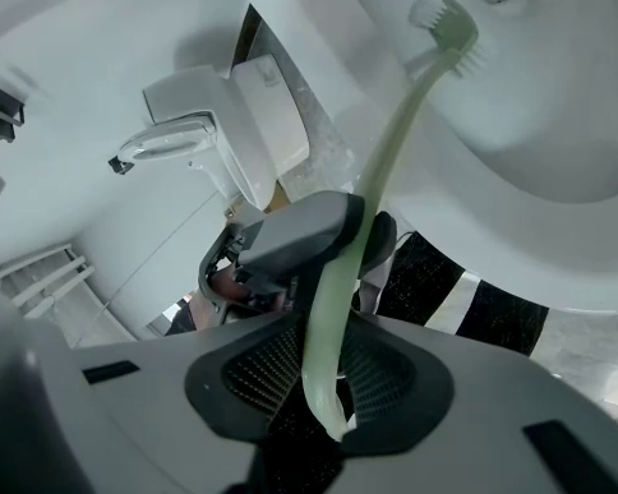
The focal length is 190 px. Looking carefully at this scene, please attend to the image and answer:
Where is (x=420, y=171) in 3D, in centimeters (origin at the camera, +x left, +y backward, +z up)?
(-8.5, -12.5, 5.5)

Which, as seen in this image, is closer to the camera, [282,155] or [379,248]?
[379,248]

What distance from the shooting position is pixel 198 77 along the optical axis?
0.56 meters

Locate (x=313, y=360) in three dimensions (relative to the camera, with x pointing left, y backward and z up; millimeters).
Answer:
(-2, -101, -63)

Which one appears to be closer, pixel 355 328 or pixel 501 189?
pixel 355 328

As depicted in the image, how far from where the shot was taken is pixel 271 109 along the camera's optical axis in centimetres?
77.1

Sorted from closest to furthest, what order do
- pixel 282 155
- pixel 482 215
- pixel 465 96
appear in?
pixel 482 215 < pixel 465 96 < pixel 282 155

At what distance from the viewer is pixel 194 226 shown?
2.45 m

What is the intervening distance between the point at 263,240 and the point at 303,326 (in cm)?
5.3

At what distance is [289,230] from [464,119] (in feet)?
0.80

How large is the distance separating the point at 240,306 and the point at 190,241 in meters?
2.82

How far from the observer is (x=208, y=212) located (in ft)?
8.10

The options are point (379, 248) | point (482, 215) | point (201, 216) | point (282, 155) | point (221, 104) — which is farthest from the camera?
point (201, 216)

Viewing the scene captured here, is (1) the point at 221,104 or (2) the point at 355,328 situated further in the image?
(1) the point at 221,104

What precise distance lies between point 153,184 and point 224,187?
1034 millimetres

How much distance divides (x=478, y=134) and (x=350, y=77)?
17.5 centimetres

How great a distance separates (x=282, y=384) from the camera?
0.10m

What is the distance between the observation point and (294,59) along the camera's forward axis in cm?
13.4

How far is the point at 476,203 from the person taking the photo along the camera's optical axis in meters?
0.12

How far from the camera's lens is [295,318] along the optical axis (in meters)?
0.10

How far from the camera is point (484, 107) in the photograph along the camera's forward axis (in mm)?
136

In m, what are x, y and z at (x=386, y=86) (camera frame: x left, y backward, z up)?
(-0.062, -0.118, 0.130)

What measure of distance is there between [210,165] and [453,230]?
2133mm
